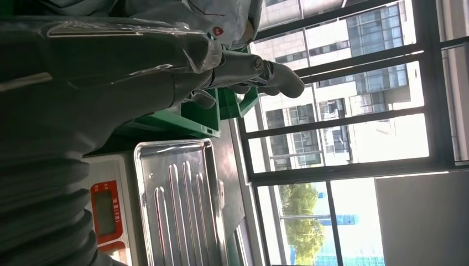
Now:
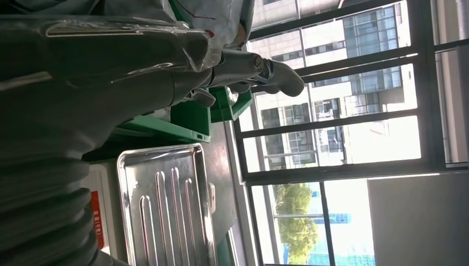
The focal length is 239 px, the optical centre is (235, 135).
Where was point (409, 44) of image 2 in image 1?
[414, 42]
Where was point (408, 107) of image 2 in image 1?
[415, 105]
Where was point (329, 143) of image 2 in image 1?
[335, 143]
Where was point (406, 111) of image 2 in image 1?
[412, 109]
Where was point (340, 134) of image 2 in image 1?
[345, 135]
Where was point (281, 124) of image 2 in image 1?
[286, 125]
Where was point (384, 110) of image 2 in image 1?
[390, 109]
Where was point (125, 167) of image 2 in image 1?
[141, 158]
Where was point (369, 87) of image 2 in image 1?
[374, 87]
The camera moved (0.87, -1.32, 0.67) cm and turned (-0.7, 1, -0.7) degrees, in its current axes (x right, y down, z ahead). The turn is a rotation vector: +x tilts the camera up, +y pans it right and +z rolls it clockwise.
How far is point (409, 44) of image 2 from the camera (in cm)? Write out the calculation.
In image 1: (414, 42)
Lens distortion: small
With the camera's turn undone = (414, 42) rotated by (0.7, -1, 0.7) degrees = (410, 42)
Disparity in y = 42 - 44 = -2 px, too small to triangulate
Depth by eye ≈ 134.4 cm
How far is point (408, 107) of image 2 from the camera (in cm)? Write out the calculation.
In image 1: (415, 105)
Lens distortion: small
With the camera's turn undone = (415, 105) rotated by (0.7, -1, 0.7) degrees = (409, 105)
Disparity in y = 105 - 107 = -2 px, too small to triangulate
Depth by eye ≈ 140.2 cm
